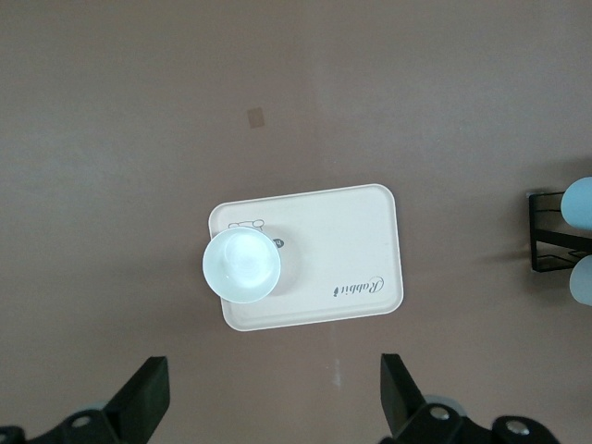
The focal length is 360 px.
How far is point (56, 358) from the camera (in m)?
0.62
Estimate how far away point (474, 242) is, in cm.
59.7
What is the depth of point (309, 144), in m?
0.58
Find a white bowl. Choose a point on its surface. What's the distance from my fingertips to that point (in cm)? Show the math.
Where the fingertips would meet: pixel (276, 361), depth ≈ 16.4 cm
White bowl: pixel (241, 258), depth ≈ 58.3 cm
Ahead = object depth - fingertip depth = 58.3 - 16.4 = 41.9 cm
Right of the fingertips ≈ -8.2 cm
Down from the fingertips ≈ -0.9 cm
Straight-line distance = sqrt(ahead^2 + right^2 + down^2) = sqrt(41.9^2 + (-8.2)^2 + (-0.9)^2) = 42.7 cm
